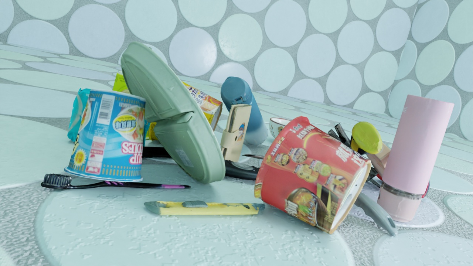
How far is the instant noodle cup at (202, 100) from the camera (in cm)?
67.9
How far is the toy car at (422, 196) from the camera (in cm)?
71.3
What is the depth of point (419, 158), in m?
0.514
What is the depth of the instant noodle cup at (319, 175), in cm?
45.7
